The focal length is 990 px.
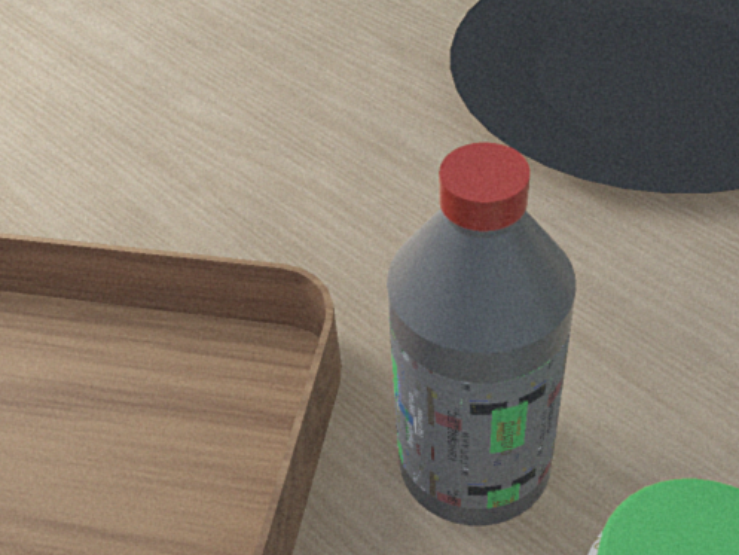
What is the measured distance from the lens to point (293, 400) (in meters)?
0.48

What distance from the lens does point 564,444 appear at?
0.46 meters

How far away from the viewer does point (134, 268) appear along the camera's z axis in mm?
505

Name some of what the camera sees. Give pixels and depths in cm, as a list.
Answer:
- plate [663, 72]: 63.9 cm
- bottle [479, 342]: 34.4 cm

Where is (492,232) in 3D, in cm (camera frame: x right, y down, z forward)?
(4.1, -1.5, 33.3)

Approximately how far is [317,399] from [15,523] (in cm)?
14.7

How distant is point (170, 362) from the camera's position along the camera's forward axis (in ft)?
1.65

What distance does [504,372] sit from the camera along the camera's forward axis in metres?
0.35

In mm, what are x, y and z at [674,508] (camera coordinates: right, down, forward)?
(96, 73, 314)

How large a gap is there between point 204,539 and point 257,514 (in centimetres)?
2.6

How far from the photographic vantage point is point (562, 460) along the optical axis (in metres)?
0.45

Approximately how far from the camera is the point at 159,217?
0.58m

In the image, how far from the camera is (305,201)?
1.911 ft

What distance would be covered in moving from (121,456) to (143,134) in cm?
24.6
